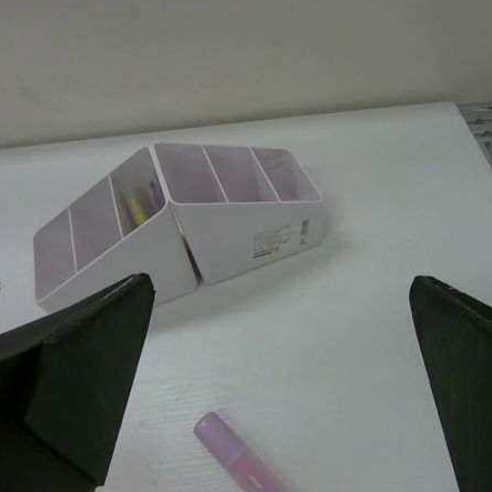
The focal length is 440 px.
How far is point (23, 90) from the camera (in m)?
0.599
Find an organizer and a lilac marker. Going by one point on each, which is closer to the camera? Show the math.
Organizer: pixel (93, 244), depth ≈ 42.9 cm
Lilac marker: pixel (251, 474), depth ≈ 34.0 cm
Comparison: 34.0 < 42.9
Closer to the camera: lilac marker
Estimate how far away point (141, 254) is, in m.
0.398
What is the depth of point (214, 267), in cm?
45.5
